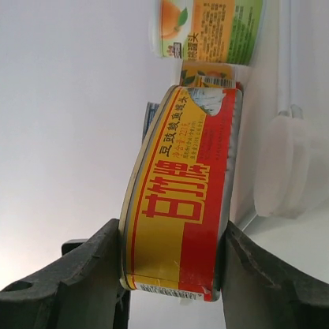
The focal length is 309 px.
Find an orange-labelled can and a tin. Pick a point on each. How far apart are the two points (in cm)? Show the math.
Orange-labelled can: pixel (211, 28), depth ≈ 23.4 cm
Tin: pixel (184, 189), depth ≈ 13.0 cm
Difference across the image ≈ 12.5 cm
Depth difference = 23.4 − 13.0 = 10.4 cm
Straight-line distance = √(difference across the image² + depth difference²) = √(12.5² + 10.4²) = 16.3 cm
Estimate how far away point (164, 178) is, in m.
0.133
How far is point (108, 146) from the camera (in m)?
0.626
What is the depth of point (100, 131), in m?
0.615
